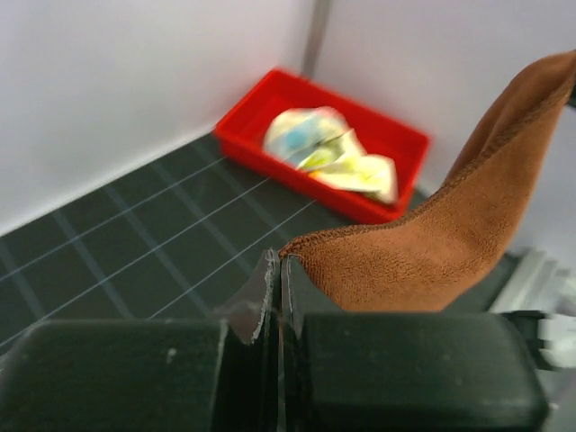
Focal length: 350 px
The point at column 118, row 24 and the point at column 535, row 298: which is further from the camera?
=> the point at column 535, row 298
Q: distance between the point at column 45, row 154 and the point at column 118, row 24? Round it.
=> 25 cm
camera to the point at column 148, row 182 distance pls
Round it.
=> 75 cm
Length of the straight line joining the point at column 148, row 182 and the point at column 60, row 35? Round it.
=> 31 cm
